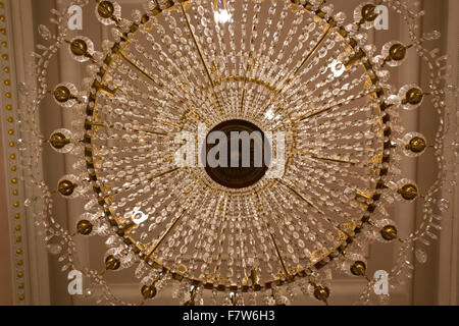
The camera sees the surface at (10, 89) at a depth of 3.3 meters.
The camera sees the surface at (99, 116) at a depth of 2.5 meters.
The camera sees the dark brown center medallion at a depth of 2.5 meters.
